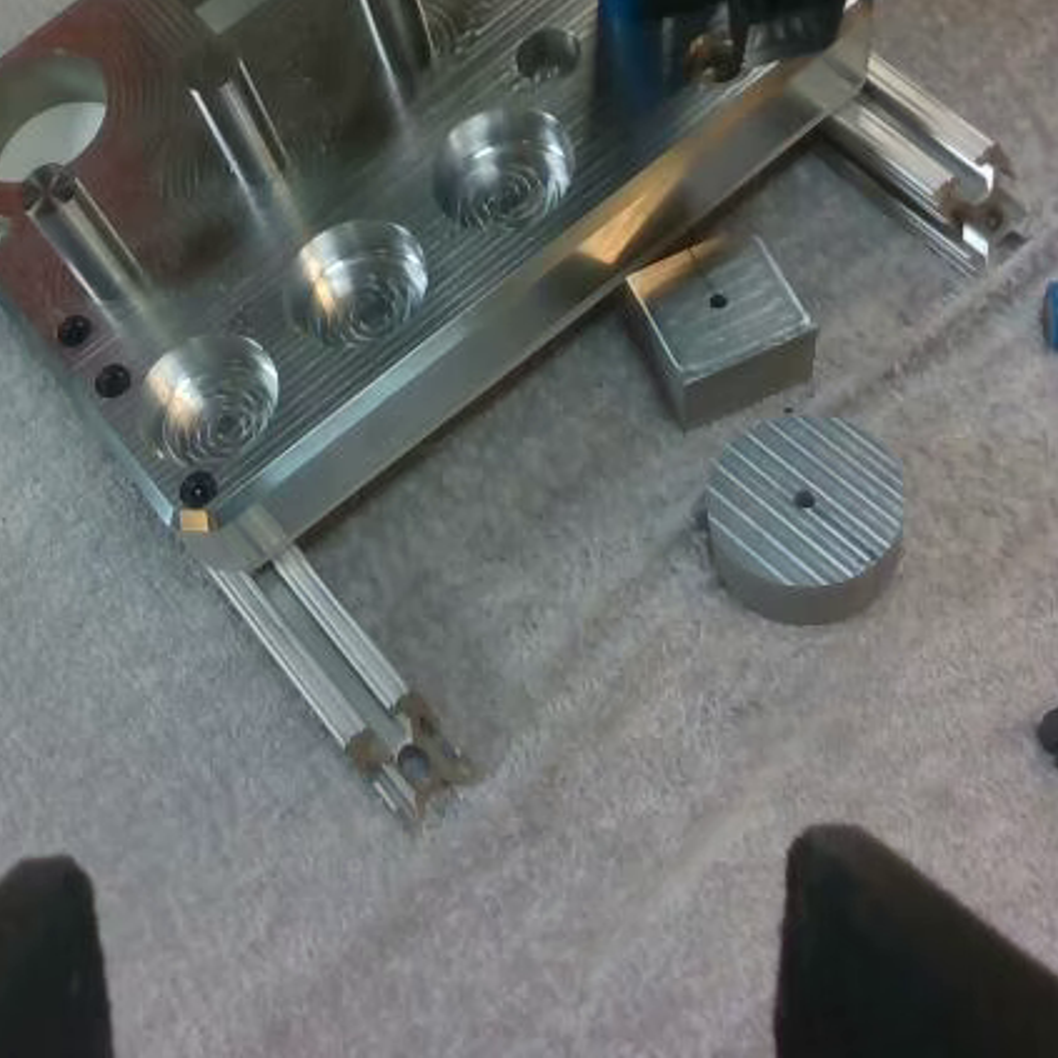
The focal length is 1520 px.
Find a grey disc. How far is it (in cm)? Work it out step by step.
Pixel: (806, 493)
Edges: (805, 418), (805, 624)
Size in pixels = 624 - 418 = 206 px
True size ≈ 5.4 cm
Depth = focal length · true size / size in pixels = 1520 · 5.4 / 206 = 39.8 cm
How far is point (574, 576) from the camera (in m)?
0.431
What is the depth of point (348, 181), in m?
0.436
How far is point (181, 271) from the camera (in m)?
0.436
